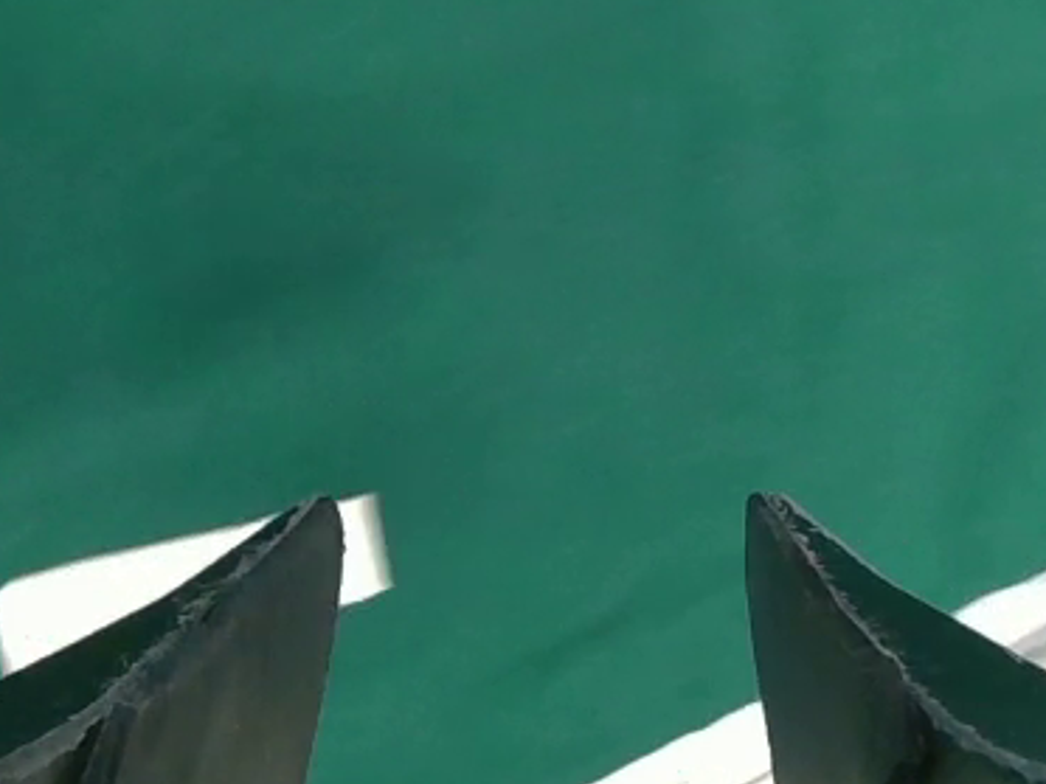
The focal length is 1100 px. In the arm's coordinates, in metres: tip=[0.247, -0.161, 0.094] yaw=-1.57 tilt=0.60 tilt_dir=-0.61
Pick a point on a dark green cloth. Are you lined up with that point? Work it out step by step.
Dark green cloth: pixel (552, 96)
Spot straight below the gripper: (409, 315)
Offset right in the image: about 0.031 m
Offset up in the image: about 0.042 m
Image right, in the arm's axes = (cos(yaw), sin(yaw)) = (cos(-1.57), sin(-1.57)) = (0.001, -1.000)
Image up, in the arm's axes = (-sin(yaw), cos(yaw)) = (1.000, 0.001)
Move = offset right * image right + offset up * image up = 0.031 * (0.001, -1.000) + 0.042 * (1.000, 0.001) = (0.042, -0.031) m
New position = tip + move = (0.247, -0.161) + (0.042, -0.031) = (0.289, -0.192) m
Length of the move = sqrt(0.042^2 + (-0.031)^2) = 0.052 m
Lined up (within 0.02 m)? 0.052 >= 0.02, so no
